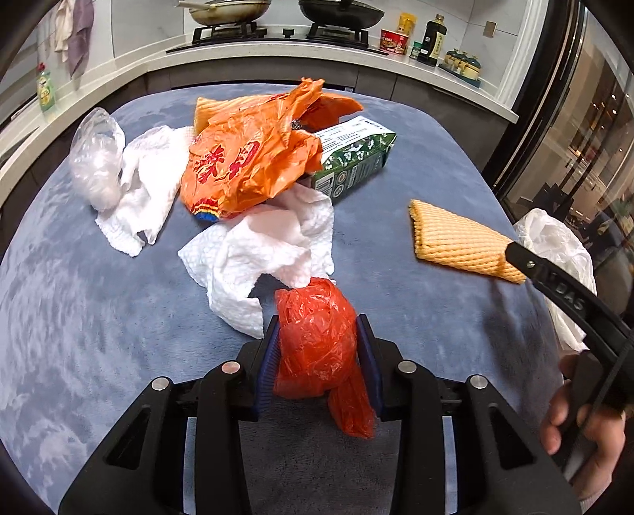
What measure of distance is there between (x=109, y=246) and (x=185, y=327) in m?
0.106

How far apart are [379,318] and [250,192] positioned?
0.360 ft

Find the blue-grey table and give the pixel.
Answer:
(79,297)

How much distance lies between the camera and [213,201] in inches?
5.24

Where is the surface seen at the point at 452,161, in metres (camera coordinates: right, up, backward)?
(0.197, 0.141, -0.299)

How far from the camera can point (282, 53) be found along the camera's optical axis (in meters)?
0.498

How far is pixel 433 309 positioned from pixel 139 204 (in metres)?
0.245

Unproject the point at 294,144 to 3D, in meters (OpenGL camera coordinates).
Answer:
(-0.011, 0.053, -0.104)

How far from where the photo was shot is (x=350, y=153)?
0.174m

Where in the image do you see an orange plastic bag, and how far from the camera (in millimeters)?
(249, 155), 95 millimeters

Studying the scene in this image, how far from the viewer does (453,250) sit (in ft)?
0.567

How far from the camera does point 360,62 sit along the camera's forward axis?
1.723ft

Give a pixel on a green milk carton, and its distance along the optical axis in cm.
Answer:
(352,158), 17.5 cm

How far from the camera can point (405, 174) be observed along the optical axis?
25.0cm

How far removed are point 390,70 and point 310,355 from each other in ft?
2.533

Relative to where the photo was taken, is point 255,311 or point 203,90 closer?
point 255,311

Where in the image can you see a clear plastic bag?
(97, 158)

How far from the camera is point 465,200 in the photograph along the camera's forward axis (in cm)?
24.7

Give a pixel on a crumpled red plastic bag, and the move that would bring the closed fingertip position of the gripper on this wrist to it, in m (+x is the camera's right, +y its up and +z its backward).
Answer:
[317,337], offset (0.000, 0.003, 0.035)

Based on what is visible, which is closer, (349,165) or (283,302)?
(283,302)

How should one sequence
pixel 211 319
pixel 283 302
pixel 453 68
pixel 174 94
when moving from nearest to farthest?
1. pixel 283 302
2. pixel 211 319
3. pixel 174 94
4. pixel 453 68

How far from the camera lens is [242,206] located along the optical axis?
0.344ft
